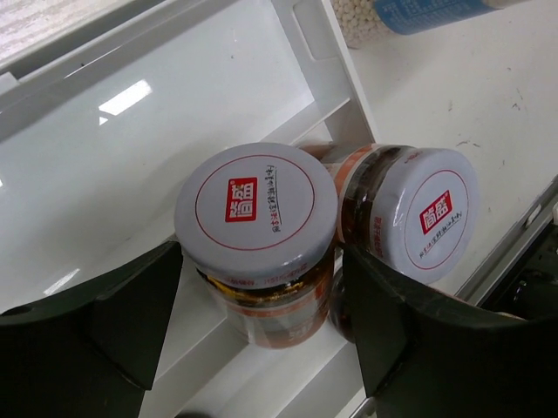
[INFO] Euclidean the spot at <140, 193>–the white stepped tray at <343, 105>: 12.4 centimeters
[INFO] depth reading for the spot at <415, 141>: 27.6 centimeters
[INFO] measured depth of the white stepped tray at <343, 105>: 20.0 centimeters
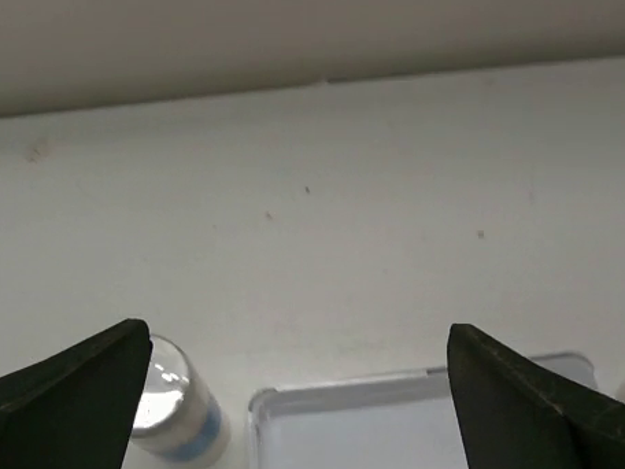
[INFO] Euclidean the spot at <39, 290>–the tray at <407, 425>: 35.4 centimeters
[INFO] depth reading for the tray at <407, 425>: 42.3 centimeters
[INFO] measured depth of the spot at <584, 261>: 50.6 centimeters
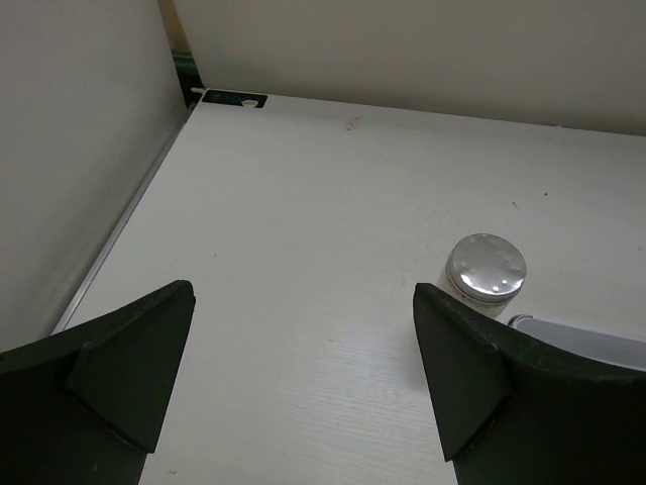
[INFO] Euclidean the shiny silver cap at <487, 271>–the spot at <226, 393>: 27.9 centimeters
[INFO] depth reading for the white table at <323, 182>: 56.1 centimeters
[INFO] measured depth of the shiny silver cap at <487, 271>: 30.4 centimeters
